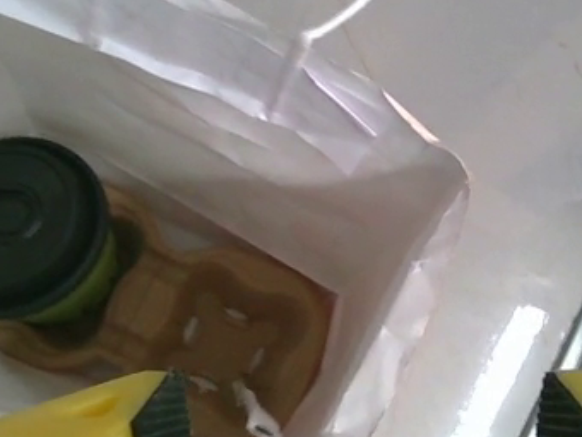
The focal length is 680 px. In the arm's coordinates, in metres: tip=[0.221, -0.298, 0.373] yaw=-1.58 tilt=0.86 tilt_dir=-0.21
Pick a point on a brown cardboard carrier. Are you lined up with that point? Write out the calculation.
Brown cardboard carrier: pixel (213, 316)
Where the gripper would land if it went straight down: (237, 422)
Gap right in the image ≈ -0.018 m
Gap up in the image ≈ 0.063 m
Image right, in the arm's axes = (cos(yaw), sin(yaw)) = (cos(-1.58), sin(-1.58)) = (-0.009, -1.000)
Image up, in the arm's axes = (-sin(yaw), cos(yaw)) = (1.000, -0.009)
Move = gap right × image right + gap up × image up = -0.018 × (-0.009, -1.000) + 0.063 × (1.000, -0.009) = (0.063, 0.017) m
Target = tip + move = (0.221, -0.298) + (0.063, 0.017) = (0.284, -0.281) m
Length of the move = √(0.063² + 0.017²) = 0.065 m
Lined up (within 0.02 m)? 0.065 ≥ 0.02, so no
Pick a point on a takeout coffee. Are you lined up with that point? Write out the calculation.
Takeout coffee: pixel (11, 228)
Where the gripper would land if it went straight down: (237, 422)
Gap right in the image ≈ -0.113 m
Gap up in the image ≈ 0.082 m
Image right, in the arm's axes = (cos(yaw), sin(yaw)) = (cos(-1.58), sin(-1.58)) = (-0.009, -1.000)
Image up, in the arm's axes = (-sin(yaw), cos(yaw)) = (1.000, -0.009)
Move = gap right × image right + gap up × image up = -0.113 × (-0.009, -1.000) + 0.082 × (1.000, -0.009) = (0.083, 0.112) m
Target = tip + move = (0.221, -0.298) + (0.083, 0.112) = (0.304, -0.186) m
Length of the move = √(0.083² + 0.112²) = 0.139 m
Lined up (within 0.02 m)? 0.139 ≥ 0.02, so no
